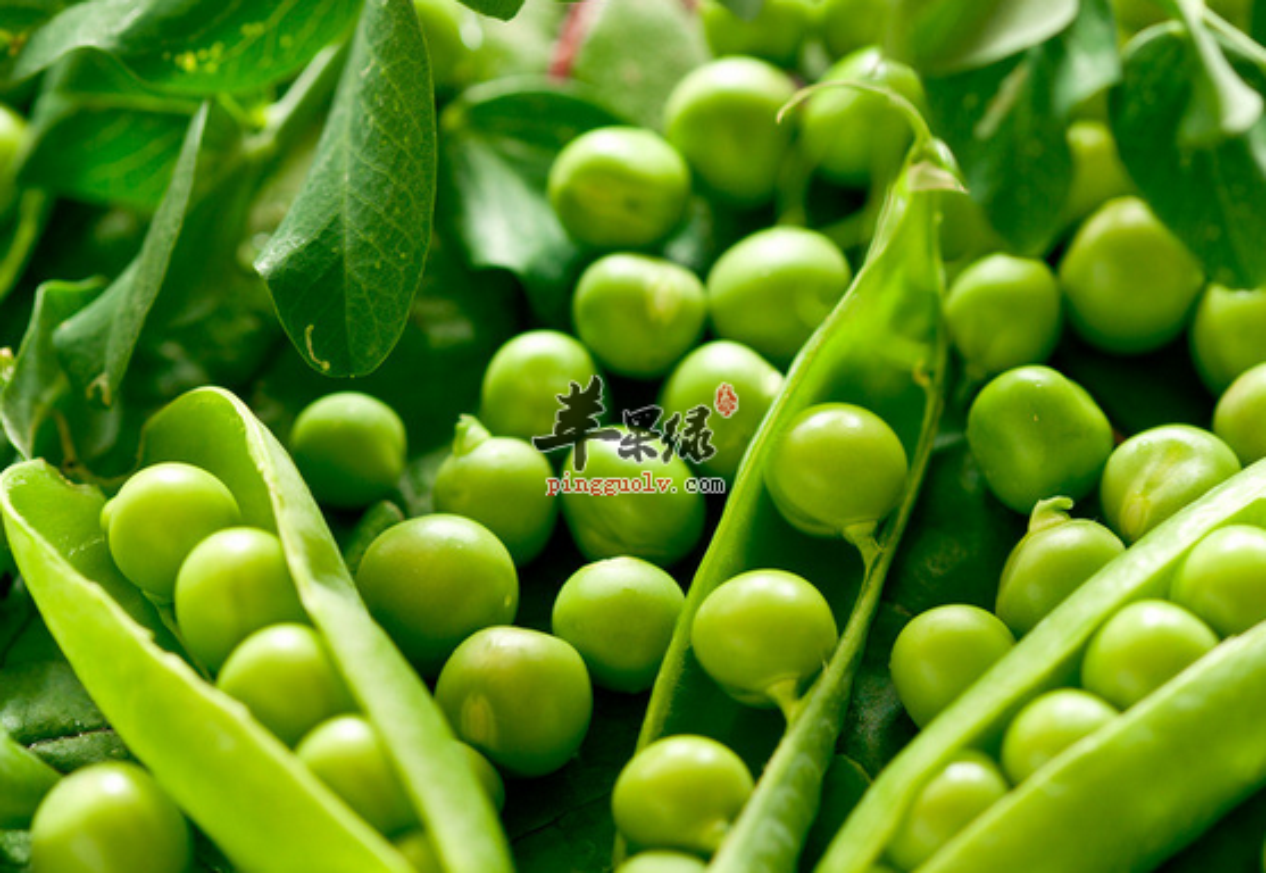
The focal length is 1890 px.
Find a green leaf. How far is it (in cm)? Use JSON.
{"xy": [132, 292], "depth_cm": 13.0}
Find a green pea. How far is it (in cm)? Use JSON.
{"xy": [437, 585], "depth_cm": 11.8}
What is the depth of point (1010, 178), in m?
0.133
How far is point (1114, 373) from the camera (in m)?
0.140
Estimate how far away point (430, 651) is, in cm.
11.9
